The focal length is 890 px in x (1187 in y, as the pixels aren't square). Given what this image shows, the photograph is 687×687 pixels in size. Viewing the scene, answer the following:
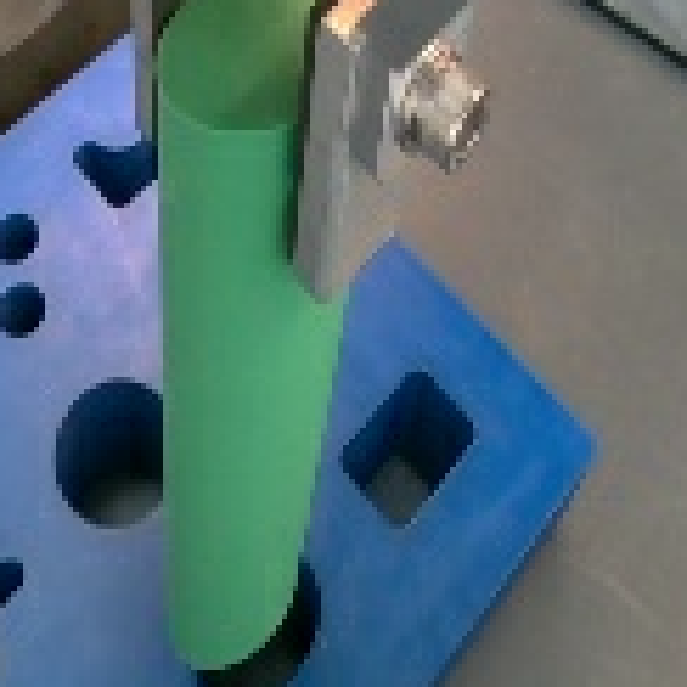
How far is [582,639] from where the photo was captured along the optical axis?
337 mm

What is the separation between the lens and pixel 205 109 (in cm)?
13.7

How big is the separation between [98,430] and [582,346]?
0.674ft

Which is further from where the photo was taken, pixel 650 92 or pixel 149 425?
pixel 650 92

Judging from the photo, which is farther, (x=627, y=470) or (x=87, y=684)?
(x=627, y=470)

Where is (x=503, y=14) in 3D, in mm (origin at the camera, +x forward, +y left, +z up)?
(477, -82, 129)

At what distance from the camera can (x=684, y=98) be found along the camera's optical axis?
46.3cm

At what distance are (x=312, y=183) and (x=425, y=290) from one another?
200 millimetres

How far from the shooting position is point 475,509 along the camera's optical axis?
0.299 metres

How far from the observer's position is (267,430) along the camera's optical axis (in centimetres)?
17.9

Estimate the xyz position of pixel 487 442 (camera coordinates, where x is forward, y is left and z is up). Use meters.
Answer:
(0.310, -0.047, -0.025)

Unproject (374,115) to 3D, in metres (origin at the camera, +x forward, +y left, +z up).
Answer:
(0.125, -0.004, 0.024)

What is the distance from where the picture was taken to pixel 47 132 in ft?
1.142

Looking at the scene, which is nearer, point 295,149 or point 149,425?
point 295,149

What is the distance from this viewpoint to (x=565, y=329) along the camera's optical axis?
15.57 inches

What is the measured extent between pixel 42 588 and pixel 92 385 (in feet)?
0.190

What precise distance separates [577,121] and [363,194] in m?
0.334

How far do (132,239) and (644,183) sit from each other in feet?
0.800

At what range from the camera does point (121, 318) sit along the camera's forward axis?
315mm

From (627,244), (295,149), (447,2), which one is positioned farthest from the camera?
(627,244)

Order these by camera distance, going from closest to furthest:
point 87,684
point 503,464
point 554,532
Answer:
point 87,684 → point 503,464 → point 554,532

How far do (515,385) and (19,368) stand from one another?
0.573ft

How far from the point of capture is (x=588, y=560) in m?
0.351
